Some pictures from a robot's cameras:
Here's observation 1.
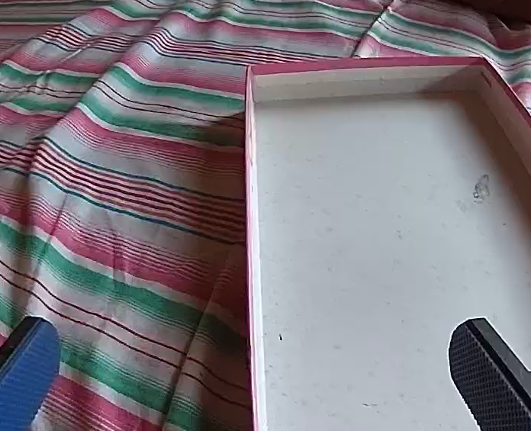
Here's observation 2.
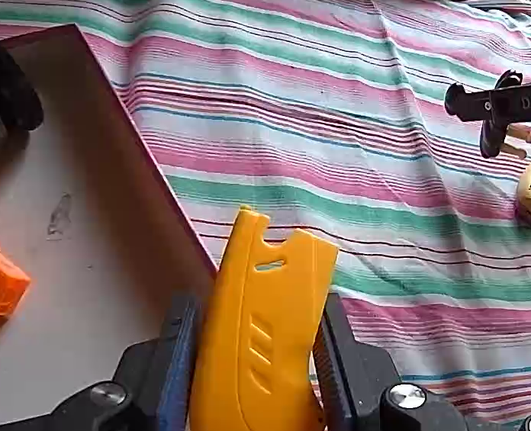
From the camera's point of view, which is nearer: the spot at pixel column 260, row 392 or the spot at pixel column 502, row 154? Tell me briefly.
The spot at pixel column 260, row 392, by the look of it.
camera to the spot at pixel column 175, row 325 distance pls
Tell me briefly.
Its depth is about 100 millimetres.
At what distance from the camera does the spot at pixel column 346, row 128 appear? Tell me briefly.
294 millimetres, roughly.
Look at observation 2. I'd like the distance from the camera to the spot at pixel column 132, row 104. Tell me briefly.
The depth is 257 millimetres.
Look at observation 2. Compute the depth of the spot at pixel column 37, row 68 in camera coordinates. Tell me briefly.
It's 240 millimetres away.
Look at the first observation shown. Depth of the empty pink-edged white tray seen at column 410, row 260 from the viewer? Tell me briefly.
Maybe 234 millimetres.
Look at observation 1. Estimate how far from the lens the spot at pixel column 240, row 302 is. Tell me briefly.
Maybe 223 millimetres.
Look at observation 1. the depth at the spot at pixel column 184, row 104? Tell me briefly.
That's 348 millimetres.
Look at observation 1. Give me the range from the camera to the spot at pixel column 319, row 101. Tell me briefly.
I'd say 328 millimetres.
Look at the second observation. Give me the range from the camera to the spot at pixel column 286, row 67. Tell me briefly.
About 313 millimetres.
